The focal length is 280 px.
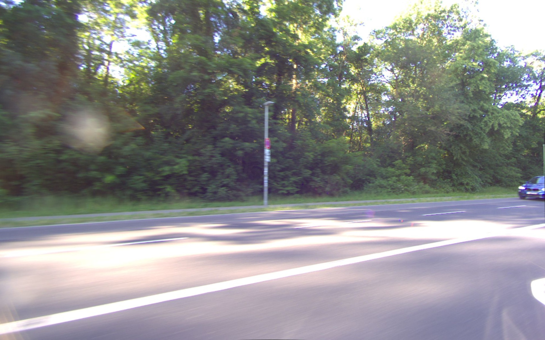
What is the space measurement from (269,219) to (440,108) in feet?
70.8

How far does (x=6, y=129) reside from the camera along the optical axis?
12.1m

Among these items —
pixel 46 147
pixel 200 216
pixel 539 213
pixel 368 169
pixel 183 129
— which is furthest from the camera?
pixel 368 169

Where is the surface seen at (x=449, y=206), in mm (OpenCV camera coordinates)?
(8244, 1542, 13188)

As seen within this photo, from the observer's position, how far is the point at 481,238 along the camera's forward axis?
6.62 m

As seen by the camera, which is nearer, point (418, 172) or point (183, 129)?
point (183, 129)

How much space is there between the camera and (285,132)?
18.1 metres

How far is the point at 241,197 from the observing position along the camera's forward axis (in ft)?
53.3

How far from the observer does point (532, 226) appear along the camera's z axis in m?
8.17

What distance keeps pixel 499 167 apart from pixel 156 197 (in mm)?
37062

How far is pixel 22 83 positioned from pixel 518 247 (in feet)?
64.4

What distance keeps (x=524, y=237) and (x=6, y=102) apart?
20269 mm

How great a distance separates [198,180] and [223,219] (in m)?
9.19

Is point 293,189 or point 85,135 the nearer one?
point 85,135

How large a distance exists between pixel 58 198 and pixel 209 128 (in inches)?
311

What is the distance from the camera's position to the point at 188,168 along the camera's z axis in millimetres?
15314

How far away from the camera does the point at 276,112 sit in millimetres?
21046

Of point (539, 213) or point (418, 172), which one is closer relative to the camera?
point (539, 213)

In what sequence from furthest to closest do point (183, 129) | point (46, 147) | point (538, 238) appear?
point (183, 129), point (46, 147), point (538, 238)

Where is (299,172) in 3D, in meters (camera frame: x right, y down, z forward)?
(1.64, 0.03, 18.39)

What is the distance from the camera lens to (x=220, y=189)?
49.6 ft

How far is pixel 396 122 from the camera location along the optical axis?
26259mm

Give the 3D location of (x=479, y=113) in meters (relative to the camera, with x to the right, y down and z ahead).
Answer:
(19.90, -5.45, 27.15)
